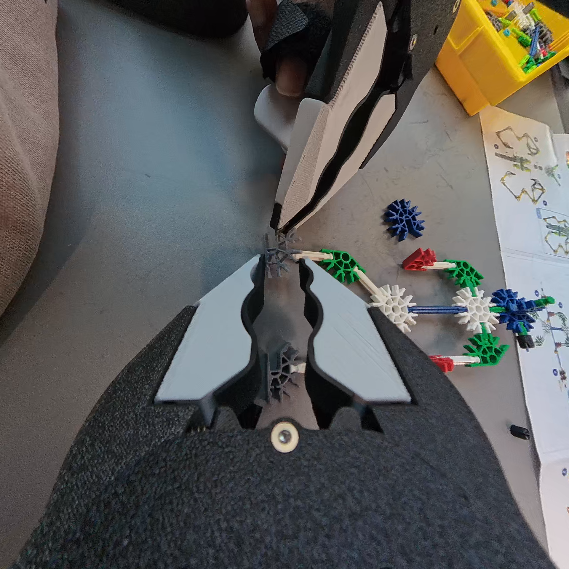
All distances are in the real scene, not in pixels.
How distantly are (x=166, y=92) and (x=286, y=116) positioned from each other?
3.80 inches

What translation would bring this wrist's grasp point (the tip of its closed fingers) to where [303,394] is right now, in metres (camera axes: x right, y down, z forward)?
(0.012, 0.085, 0.000)

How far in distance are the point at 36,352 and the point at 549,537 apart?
0.38 metres

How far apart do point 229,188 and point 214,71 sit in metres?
0.10

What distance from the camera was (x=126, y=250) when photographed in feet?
0.45

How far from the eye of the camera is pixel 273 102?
13.4 cm

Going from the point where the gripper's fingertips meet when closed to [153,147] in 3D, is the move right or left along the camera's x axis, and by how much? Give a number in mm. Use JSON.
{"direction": "left", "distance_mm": 84}

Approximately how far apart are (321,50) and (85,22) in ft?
0.54

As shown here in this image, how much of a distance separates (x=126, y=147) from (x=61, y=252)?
0.07 meters

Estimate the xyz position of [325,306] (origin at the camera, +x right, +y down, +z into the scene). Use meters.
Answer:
(0.016, 0.009, 0.096)

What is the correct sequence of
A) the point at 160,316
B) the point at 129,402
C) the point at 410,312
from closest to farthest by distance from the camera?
the point at 129,402, the point at 160,316, the point at 410,312

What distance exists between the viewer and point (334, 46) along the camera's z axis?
0.10 m

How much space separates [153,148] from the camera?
15.2cm

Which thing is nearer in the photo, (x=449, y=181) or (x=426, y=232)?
(x=426, y=232)

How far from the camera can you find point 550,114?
330mm

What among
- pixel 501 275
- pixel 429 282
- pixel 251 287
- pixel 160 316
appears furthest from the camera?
pixel 501 275

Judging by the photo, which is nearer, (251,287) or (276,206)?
(251,287)

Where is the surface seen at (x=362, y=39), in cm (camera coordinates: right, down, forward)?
(3.2, -10.1, 9.8)

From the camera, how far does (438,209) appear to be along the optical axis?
0.23 meters

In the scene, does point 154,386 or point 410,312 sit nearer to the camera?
point 154,386

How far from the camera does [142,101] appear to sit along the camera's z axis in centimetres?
15.6

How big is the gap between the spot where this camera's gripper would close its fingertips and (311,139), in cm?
6.8

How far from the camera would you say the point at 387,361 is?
74 millimetres

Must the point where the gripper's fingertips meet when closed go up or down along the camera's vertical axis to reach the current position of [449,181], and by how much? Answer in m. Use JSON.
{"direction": "up", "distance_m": 0.088}

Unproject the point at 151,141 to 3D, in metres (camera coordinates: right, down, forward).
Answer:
(-0.085, -0.092, 0.153)

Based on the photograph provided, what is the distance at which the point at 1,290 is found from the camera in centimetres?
10.3

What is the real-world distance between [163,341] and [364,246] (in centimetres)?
16.0
